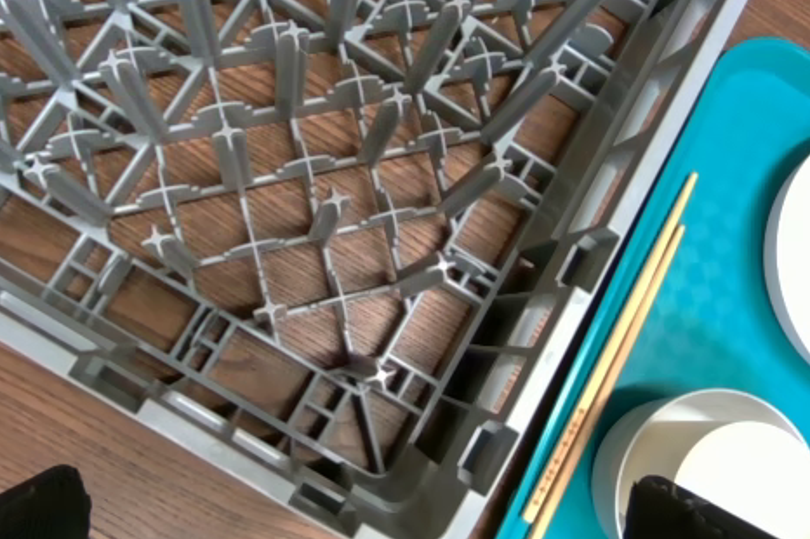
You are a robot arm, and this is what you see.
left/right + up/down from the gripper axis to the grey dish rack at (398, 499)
Right 0.8in; down 5.2in

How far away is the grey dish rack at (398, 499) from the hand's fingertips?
7.3in

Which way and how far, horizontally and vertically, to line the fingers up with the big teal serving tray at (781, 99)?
Right 11.0in; up 1.1in

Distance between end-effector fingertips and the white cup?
8.9in

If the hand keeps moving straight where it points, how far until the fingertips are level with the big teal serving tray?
12.7in

